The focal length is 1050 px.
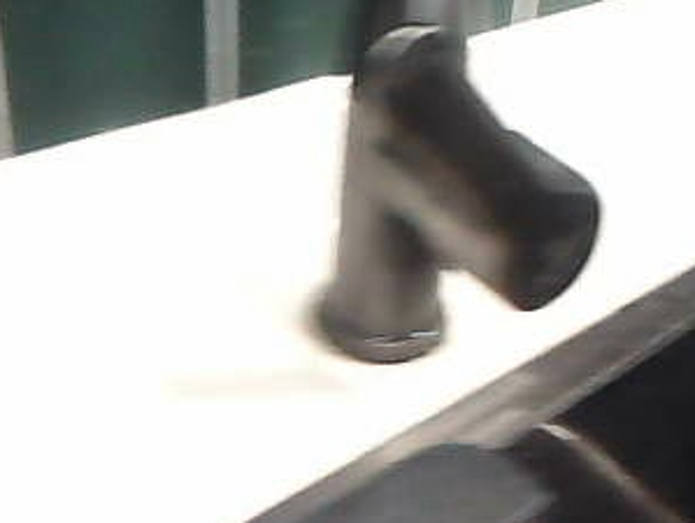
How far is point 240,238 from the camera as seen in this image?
1.303 feet

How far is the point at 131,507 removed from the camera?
0.980 ft

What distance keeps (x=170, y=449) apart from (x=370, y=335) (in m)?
0.07

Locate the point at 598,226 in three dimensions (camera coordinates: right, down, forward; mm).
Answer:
(69, -9, 284)

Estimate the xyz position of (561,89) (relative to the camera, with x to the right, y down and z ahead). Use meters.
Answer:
(0.101, -0.082, 0.490)

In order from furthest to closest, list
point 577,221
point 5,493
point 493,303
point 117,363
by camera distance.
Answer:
point 493,303, point 117,363, point 5,493, point 577,221

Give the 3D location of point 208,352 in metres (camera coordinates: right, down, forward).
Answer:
(-0.044, 0.029, 0.353)

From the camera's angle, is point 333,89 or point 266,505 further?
point 333,89

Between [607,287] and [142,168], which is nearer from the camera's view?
[142,168]

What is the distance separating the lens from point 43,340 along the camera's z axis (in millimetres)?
354

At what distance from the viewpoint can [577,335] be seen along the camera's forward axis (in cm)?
36.3

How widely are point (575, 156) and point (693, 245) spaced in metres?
0.08

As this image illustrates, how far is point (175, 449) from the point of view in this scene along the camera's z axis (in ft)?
1.04

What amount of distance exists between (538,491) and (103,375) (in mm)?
139

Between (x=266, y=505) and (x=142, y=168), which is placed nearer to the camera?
(x=266, y=505)

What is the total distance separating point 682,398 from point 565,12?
19.5 centimetres

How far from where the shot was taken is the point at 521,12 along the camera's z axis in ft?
1.52

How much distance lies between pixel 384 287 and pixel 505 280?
0.226 ft

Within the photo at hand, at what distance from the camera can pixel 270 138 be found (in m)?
0.39

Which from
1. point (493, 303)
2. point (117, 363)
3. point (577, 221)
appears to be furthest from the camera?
point (493, 303)

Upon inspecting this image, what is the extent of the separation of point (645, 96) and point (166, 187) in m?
0.28

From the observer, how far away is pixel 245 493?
0.30 meters

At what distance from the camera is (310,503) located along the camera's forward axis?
29.6cm
